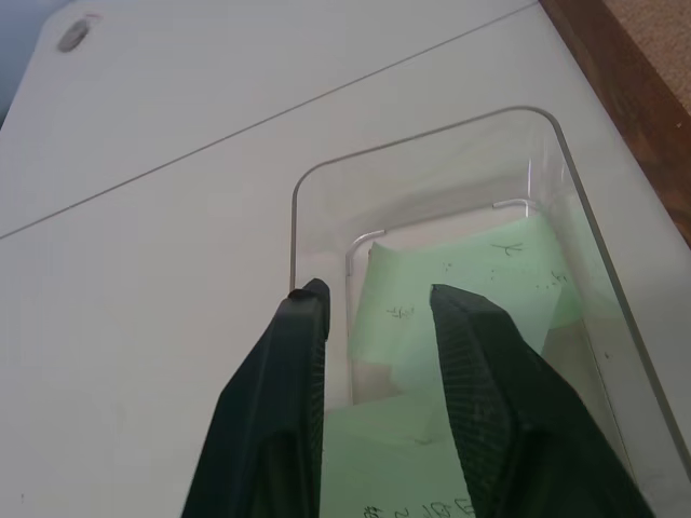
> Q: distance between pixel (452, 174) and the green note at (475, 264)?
59 millimeters
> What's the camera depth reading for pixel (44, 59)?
499 millimeters
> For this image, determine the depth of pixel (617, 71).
198 millimeters
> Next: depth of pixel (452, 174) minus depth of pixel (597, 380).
65 millimeters
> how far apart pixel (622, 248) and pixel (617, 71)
92 millimeters
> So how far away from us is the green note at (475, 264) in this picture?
176 millimeters
